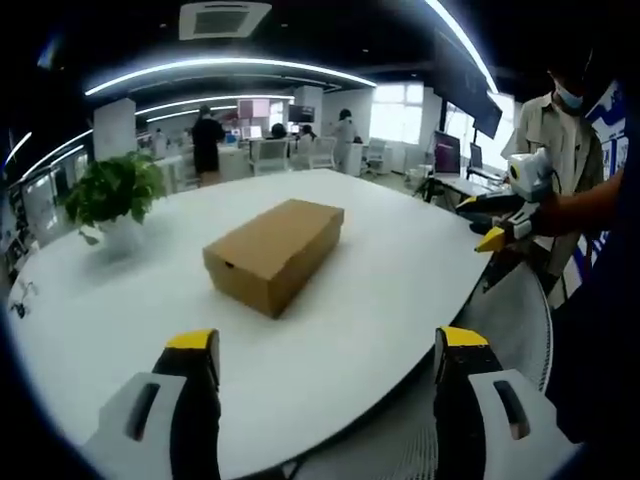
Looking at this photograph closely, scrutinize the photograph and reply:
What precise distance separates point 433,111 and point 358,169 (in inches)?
94.80

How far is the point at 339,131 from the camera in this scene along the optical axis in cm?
351.0

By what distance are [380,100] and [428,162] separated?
2231 millimetres

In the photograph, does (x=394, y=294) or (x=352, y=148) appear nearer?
(x=394, y=294)

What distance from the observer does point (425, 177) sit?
7.790 ft

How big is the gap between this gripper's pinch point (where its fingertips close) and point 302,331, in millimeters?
208

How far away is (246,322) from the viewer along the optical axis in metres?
0.309

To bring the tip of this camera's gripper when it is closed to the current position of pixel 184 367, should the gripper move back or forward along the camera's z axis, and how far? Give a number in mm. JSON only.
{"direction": "back", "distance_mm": 63}

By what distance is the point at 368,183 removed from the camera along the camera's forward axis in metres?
1.129

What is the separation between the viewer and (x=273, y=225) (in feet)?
1.364

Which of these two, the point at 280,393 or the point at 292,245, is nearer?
the point at 280,393

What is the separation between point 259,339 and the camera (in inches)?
11.15

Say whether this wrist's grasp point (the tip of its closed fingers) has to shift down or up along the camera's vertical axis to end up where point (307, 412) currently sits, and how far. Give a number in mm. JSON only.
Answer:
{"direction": "down", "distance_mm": 160}

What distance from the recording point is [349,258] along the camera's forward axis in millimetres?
489

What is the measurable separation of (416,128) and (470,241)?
191.19 inches

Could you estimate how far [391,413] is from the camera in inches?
7.82

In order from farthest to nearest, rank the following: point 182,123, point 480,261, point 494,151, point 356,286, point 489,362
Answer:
1. point 182,123
2. point 494,151
3. point 480,261
4. point 356,286
5. point 489,362

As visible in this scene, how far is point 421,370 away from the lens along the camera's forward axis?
0.256 meters

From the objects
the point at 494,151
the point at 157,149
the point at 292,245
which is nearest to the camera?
the point at 292,245

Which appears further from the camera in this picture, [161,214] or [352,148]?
[352,148]

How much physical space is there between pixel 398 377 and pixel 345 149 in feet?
13.068

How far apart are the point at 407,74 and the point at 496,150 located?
271.1 centimetres

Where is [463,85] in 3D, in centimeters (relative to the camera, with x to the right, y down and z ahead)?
(67.1, -75.5, 66.9)

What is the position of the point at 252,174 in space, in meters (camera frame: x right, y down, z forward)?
(-1.110, -0.943, 2.881)

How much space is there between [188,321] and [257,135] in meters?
3.589

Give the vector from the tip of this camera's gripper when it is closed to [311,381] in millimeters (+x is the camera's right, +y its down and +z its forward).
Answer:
(-19, 138, 107)

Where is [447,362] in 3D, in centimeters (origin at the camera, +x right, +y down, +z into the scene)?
(5.4, 5.5, 7.1)
